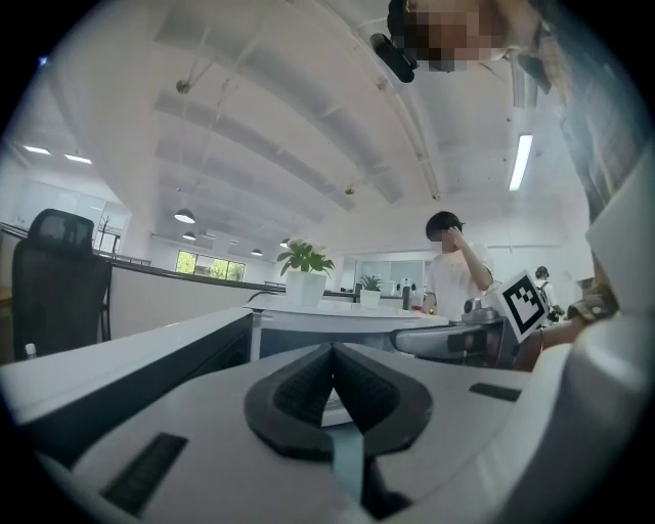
Q1. Between the surface at (422, 136) and the surface at (244, 342), what's the distance? No need to be exact.
A1. 3.1 metres

Q2. What's the camera's distance to the surface at (405, 241)? No need to be exact.
A2. 3.6 metres

Q3. What's the z-distance of the surface at (238, 227) from the camera? No need to be exact.
A3. 4.9 metres

Q4. Which is nearer in depth, the surface at (252, 153) or the surface at (268, 321)?
A4. the surface at (268, 321)

Q5. What is the true 3D distance from the surface at (238, 227) to the surface at (405, 241)? No need to be exact.
A5. 5.3 metres

Q6. Which one is closer up, the surface at (253, 330) or the surface at (422, 136)?
A6. the surface at (253, 330)

Q7. The surface at (268, 321) from the surface at (252, 153), distance? No need to be exact.
A7. 3.6 metres

